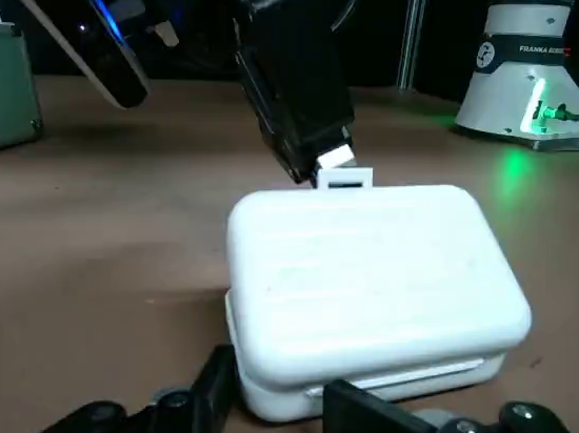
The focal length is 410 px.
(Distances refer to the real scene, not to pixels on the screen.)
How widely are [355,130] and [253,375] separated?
54.4 centimetres

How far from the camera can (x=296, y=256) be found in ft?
0.49

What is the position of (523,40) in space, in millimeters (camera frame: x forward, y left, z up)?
(569, -331, 249)

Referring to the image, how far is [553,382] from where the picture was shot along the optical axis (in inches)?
6.53

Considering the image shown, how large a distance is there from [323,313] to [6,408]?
11.9 centimetres

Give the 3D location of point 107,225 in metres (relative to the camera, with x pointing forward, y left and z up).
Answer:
(0.288, 0.126, -0.006)

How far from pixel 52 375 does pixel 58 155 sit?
0.34 metres

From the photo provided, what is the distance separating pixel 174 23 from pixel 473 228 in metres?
0.16

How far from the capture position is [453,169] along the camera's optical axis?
18.14 inches

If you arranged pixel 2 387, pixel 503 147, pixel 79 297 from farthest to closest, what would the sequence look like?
pixel 503 147
pixel 79 297
pixel 2 387

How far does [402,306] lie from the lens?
142mm

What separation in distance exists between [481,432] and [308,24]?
0.467ft

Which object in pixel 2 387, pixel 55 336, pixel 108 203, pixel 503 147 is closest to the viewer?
pixel 2 387

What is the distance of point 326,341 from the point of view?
13.2cm

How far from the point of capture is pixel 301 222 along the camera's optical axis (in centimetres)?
15.6

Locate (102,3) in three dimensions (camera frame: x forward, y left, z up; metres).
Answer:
(0.192, 0.085, 0.097)

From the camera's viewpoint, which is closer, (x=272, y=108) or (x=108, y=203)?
(x=272, y=108)

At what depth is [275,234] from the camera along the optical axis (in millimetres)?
152

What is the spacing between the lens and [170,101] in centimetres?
80.0

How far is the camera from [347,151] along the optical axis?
186 millimetres

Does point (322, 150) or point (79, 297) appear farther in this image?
point (79, 297)

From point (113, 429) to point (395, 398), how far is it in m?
0.10
